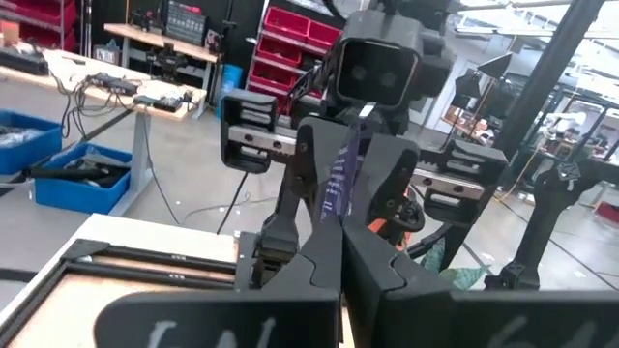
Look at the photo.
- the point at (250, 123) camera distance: 0.21m
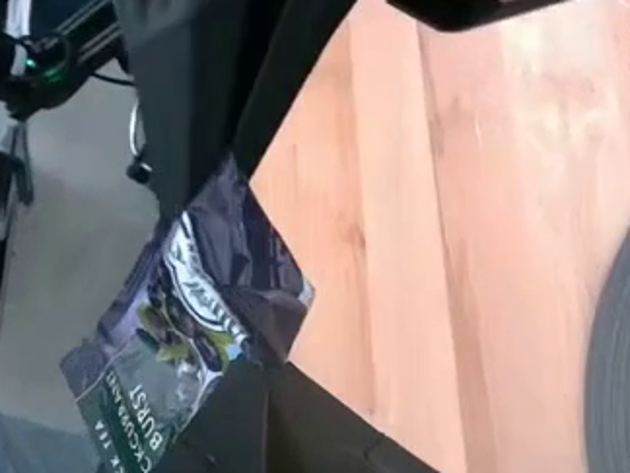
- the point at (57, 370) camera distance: 1.85m
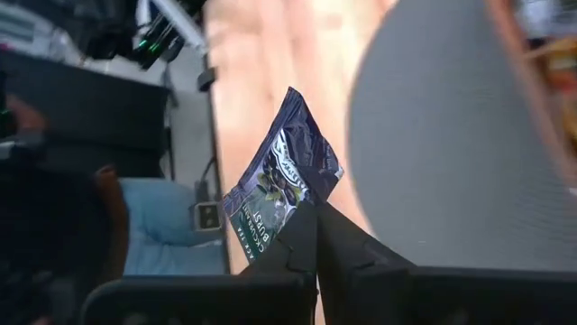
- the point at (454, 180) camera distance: 0.26m
